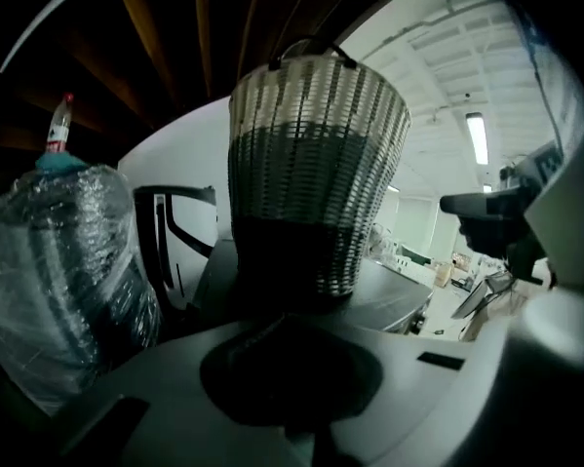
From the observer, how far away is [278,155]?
0.211m

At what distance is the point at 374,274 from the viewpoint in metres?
0.419

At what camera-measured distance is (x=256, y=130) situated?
0.218 m

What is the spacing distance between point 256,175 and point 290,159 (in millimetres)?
62

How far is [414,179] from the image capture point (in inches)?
155.65

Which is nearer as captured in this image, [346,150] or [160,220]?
[346,150]

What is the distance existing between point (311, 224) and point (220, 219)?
121.4 centimetres

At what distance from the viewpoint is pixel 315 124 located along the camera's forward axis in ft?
0.627

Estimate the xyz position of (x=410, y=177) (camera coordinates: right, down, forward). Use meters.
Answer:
(3.813, -1.797, 3.895)

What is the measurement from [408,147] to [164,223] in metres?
4.151

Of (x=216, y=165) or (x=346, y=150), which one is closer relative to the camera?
(x=346, y=150)

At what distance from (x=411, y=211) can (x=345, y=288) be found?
7.280 m

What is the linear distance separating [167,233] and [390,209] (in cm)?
692.7

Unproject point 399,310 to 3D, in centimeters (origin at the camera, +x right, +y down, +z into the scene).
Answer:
(21.7, 15.2, 23.9)

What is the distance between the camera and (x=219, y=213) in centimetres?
124.0

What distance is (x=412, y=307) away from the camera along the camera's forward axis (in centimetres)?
24.7

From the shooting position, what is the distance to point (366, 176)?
9.33 inches

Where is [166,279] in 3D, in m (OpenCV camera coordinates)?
(-0.848, 0.306, 0.775)

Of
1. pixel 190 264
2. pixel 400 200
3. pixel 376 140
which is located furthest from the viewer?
pixel 400 200

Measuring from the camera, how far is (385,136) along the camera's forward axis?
21.9 centimetres

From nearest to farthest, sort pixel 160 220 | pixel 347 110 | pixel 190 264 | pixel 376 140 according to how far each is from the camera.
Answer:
1. pixel 347 110
2. pixel 376 140
3. pixel 160 220
4. pixel 190 264

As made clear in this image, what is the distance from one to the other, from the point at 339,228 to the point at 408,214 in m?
7.267
